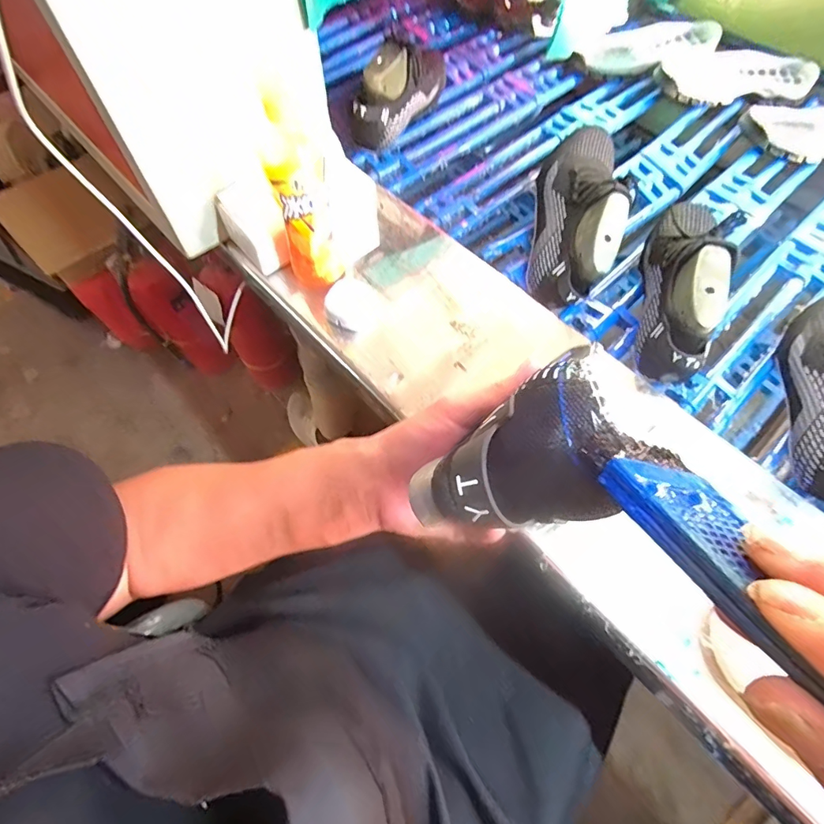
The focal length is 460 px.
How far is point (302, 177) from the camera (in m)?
0.46
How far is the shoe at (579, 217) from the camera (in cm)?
58.5
